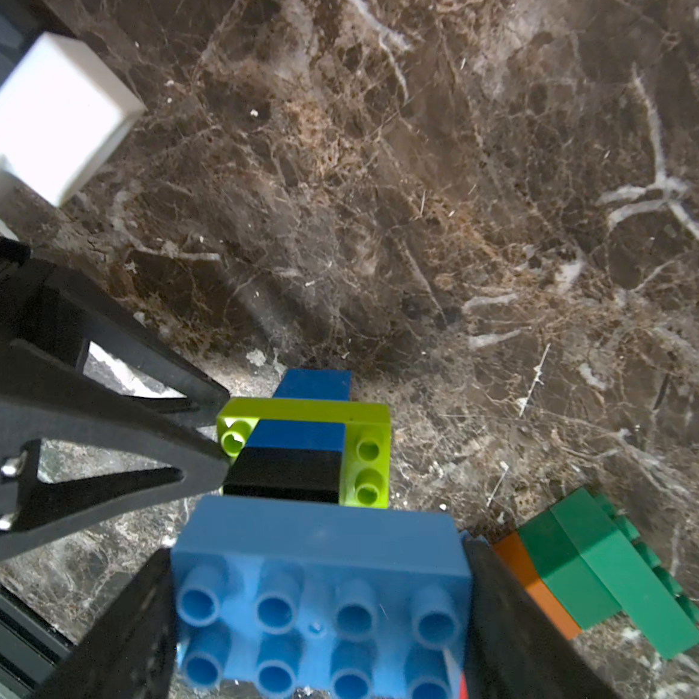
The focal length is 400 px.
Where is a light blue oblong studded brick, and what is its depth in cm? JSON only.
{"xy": [321, 578], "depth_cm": 8.5}
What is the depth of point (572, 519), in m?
0.189
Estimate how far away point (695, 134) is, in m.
0.164
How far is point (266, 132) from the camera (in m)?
0.181
